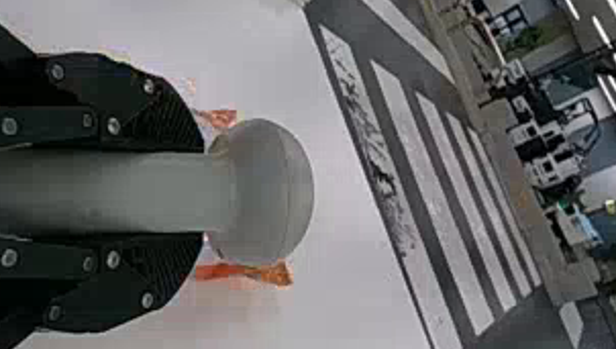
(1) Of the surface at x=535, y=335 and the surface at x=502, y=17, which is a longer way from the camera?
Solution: surface at x=502, y=17
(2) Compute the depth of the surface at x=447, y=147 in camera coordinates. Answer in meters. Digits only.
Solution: 4.4
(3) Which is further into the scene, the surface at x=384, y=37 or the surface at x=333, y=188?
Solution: surface at x=384, y=37
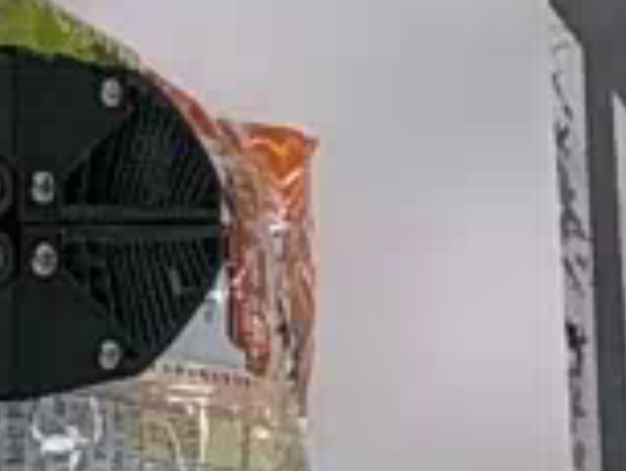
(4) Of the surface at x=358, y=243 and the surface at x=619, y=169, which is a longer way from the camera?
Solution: surface at x=619, y=169
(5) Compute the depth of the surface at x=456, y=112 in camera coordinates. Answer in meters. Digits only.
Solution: 0.5
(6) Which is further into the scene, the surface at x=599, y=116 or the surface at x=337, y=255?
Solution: surface at x=599, y=116
